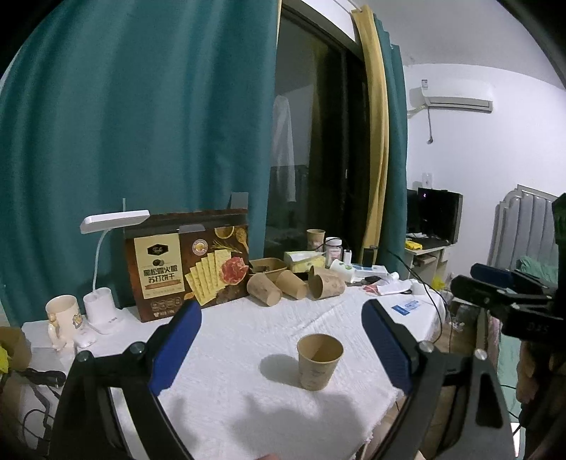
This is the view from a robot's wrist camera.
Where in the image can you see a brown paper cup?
(319, 364)
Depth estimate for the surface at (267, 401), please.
27.9 cm.
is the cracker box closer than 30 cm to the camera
No.
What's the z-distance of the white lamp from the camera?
37.5 cm.
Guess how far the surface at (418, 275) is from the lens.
140.1 cm.
